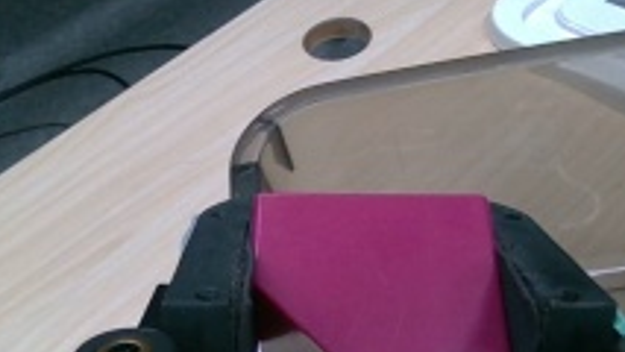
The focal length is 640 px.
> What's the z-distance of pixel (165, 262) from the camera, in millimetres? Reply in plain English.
The camera is separated from pixel (165, 262) by 356 mm.
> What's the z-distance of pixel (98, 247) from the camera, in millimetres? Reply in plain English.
The camera is separated from pixel (98, 247) by 370 mm.
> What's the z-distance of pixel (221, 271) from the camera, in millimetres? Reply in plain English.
The camera is separated from pixel (221, 271) by 83 mm.
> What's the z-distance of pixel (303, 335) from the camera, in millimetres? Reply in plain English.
The camera is separated from pixel (303, 335) by 85 mm.
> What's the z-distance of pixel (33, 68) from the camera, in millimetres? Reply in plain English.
The camera is separated from pixel (33, 68) by 1593 mm.
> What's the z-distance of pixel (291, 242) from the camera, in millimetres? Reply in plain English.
The camera is separated from pixel (291, 242) by 94 mm.
